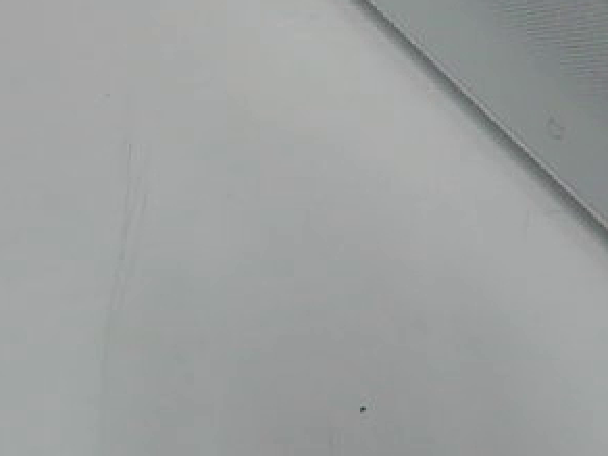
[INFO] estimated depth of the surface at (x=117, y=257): 42 centimetres
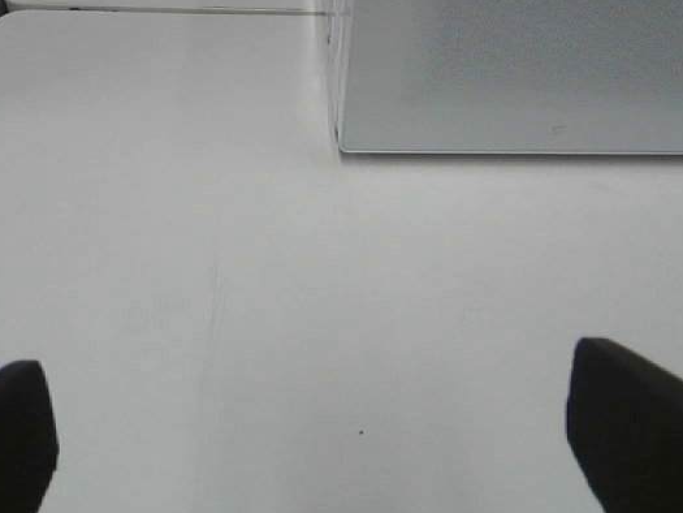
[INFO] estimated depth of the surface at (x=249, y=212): 43 centimetres
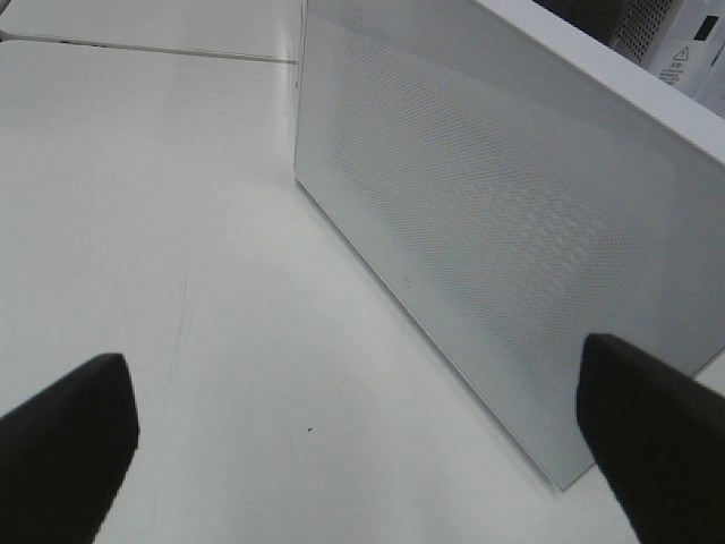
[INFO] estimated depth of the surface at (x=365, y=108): 34 centimetres
